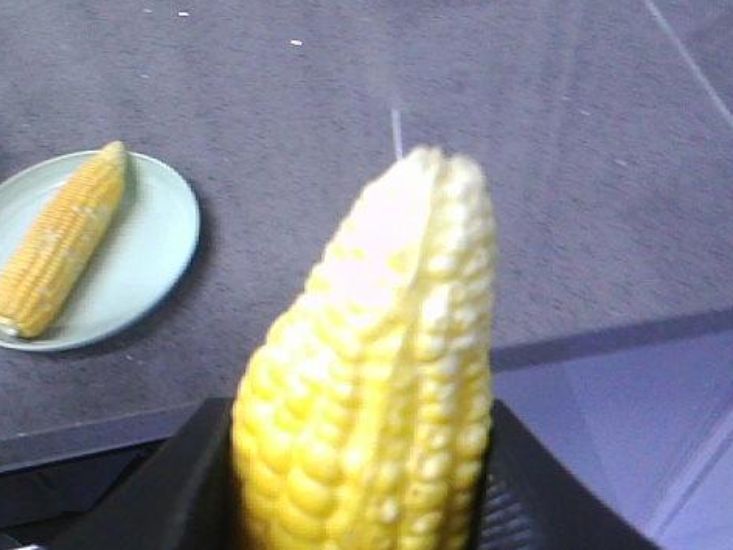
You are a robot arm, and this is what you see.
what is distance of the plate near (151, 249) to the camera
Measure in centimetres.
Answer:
Approx. 61.9 cm.
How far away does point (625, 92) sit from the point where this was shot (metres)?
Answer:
Approx. 0.687 m.
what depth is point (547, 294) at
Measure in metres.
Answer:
Approx. 0.569 m.
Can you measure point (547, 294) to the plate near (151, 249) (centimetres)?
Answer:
Approx. 31.1 cm.
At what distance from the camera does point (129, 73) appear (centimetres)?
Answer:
Approx. 75.8 cm.
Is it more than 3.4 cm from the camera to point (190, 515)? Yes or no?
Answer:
Yes.
